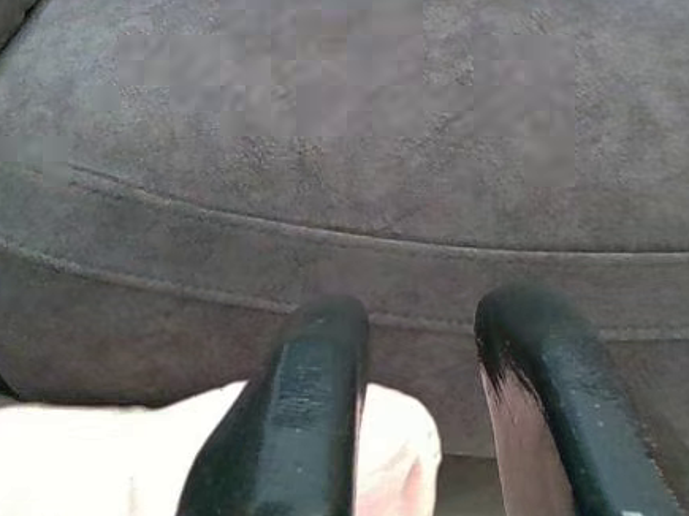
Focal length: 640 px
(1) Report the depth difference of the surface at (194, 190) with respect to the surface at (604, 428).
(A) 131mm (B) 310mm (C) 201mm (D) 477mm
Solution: (C)
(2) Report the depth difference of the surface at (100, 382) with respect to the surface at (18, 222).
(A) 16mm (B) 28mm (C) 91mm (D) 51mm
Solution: (D)
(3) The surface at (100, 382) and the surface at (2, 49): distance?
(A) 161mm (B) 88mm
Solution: (A)
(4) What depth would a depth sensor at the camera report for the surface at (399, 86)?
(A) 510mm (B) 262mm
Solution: (B)
